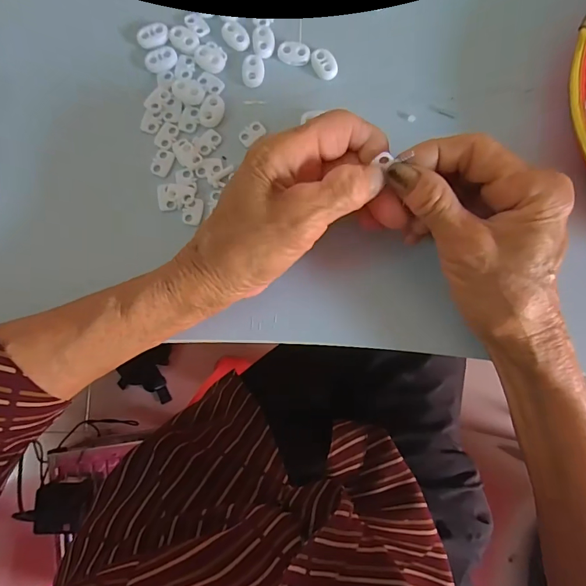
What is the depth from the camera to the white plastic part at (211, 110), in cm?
27.1
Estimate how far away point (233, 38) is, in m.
0.274
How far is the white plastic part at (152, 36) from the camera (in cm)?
27.5
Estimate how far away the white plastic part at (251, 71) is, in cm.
27.4
